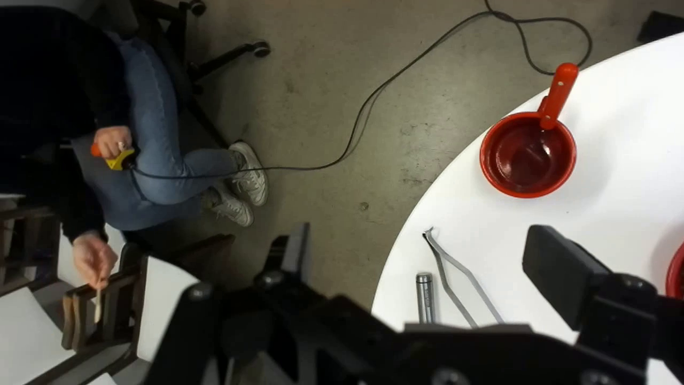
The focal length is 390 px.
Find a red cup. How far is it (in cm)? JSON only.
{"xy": [528, 150], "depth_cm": 45.7}
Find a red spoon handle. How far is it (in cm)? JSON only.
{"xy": [566, 71], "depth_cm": 33.3}
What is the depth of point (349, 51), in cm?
144.8
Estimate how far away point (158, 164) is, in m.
1.24
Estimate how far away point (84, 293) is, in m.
1.28
